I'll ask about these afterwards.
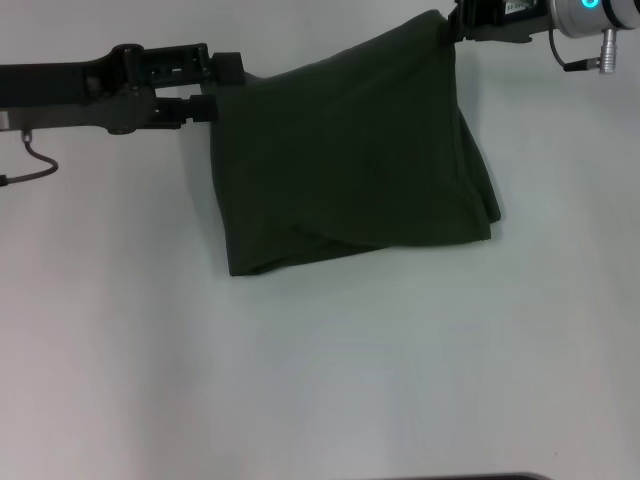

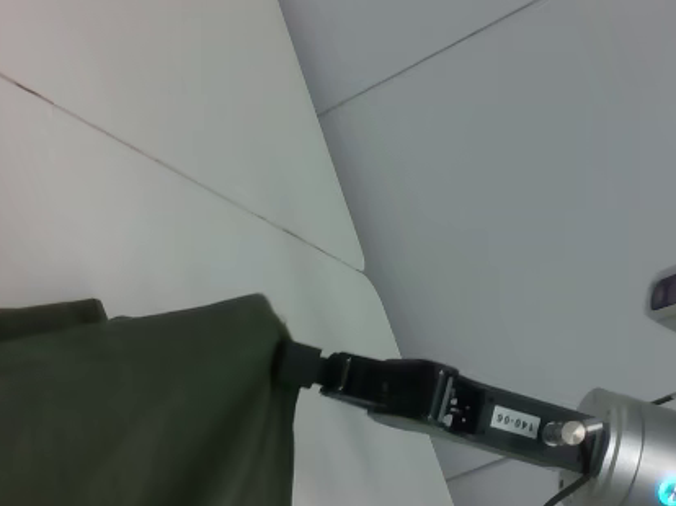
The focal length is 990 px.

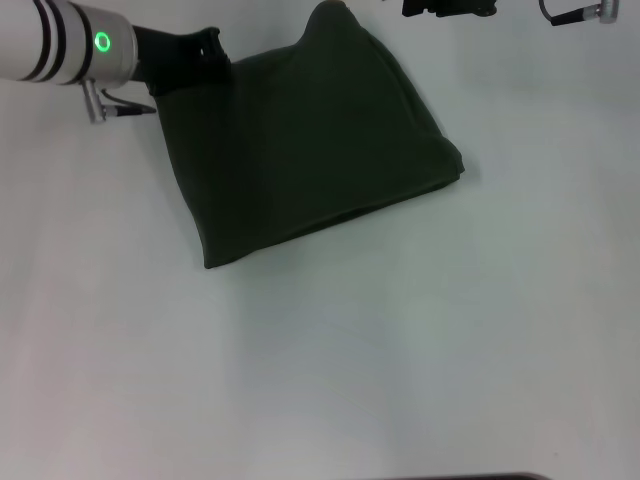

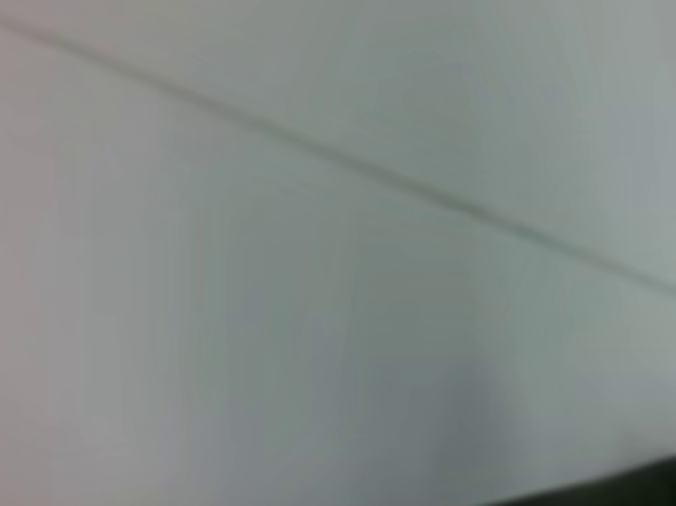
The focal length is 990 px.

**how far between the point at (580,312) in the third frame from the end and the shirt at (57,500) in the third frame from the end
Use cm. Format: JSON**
{"answer_cm": 59.1}

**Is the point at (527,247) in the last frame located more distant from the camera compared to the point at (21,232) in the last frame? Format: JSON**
{"answer": true}

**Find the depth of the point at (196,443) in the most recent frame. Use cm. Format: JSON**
{"answer_cm": 23.2}

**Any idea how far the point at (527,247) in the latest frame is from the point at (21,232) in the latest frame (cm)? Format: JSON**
{"answer_cm": 18.2}

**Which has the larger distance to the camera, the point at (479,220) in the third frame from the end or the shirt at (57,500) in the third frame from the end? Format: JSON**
{"answer": "point at (479,220) in the third frame from the end"}

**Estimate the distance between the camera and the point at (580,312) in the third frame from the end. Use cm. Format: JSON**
{"answer_cm": 84.5}

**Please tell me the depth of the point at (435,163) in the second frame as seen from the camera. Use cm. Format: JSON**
{"answer_cm": 92.2}

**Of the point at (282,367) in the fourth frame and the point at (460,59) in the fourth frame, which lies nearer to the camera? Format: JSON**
{"answer": "point at (282,367) in the fourth frame"}

